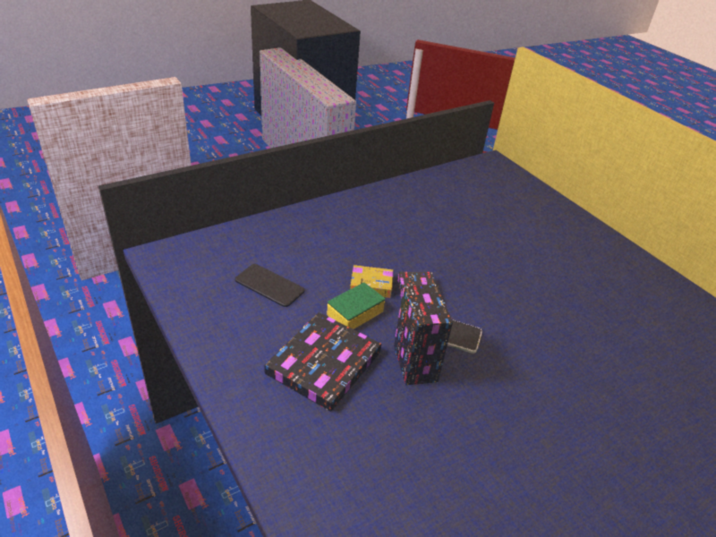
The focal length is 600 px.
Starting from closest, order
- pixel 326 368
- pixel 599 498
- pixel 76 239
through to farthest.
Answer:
1. pixel 599 498
2. pixel 326 368
3. pixel 76 239

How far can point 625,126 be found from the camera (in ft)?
4.762

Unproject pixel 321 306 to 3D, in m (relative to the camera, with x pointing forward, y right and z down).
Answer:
(1.259, -0.076, 0.080)

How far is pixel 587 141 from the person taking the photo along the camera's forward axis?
1.558 metres

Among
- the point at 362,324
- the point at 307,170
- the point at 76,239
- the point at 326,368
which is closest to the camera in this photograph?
the point at 326,368

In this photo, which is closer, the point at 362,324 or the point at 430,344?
the point at 430,344

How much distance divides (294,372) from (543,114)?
3.450 ft

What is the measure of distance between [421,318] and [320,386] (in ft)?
0.715

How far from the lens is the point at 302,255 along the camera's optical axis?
4.544 feet

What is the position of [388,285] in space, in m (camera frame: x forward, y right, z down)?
(1.287, 0.067, 0.038)

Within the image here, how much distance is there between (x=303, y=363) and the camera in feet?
3.608

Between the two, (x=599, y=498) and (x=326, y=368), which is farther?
(x=326, y=368)

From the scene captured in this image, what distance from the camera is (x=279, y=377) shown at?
108.5 cm

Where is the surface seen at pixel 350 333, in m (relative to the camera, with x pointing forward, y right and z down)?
(1.168, -0.015, 0.127)

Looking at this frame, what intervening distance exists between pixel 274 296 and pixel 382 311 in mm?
230

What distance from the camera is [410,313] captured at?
105.0cm

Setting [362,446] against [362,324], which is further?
[362,324]

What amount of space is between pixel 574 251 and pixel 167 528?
1.297 m

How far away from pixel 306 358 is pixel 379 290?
25.3 centimetres

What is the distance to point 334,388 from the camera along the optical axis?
1061 mm

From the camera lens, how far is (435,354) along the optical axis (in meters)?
1.069

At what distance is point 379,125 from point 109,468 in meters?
1.255

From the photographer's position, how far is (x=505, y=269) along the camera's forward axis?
140.0 cm
